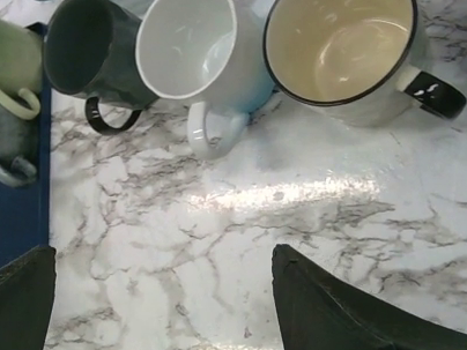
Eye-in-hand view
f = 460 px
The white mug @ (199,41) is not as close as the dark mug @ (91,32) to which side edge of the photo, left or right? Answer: left
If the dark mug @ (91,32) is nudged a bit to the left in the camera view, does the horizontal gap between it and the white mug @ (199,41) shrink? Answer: no
